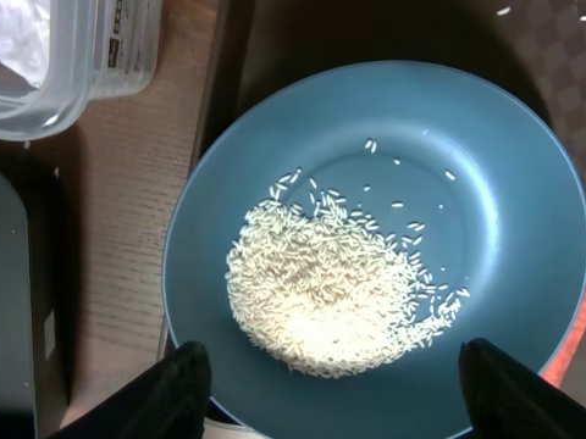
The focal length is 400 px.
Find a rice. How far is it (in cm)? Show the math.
Location: (321, 282)
Edges: (287, 363), (371, 233)
Size in the image = √((371 − 287)² + (363 − 233)²) = 155 px
Physical size ≈ 9.4 cm
Distance = focal length × physical size ÷ size in the image = 400 × 9.4 ÷ 155 = 24.3 cm
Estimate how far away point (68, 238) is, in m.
0.208
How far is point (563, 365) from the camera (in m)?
0.248
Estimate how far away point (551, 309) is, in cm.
21.0
